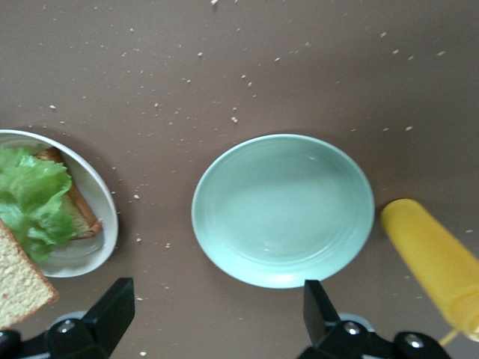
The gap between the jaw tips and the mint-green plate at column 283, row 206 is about 19 centimetres.
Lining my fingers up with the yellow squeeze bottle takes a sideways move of 18 centimetres to the right.
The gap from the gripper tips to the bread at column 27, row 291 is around 22 centimetres.
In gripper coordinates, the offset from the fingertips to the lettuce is 21 centimetres to the left, 4 centimetres up and 15 centimetres forward.
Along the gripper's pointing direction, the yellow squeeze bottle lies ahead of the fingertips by 8 centimetres.
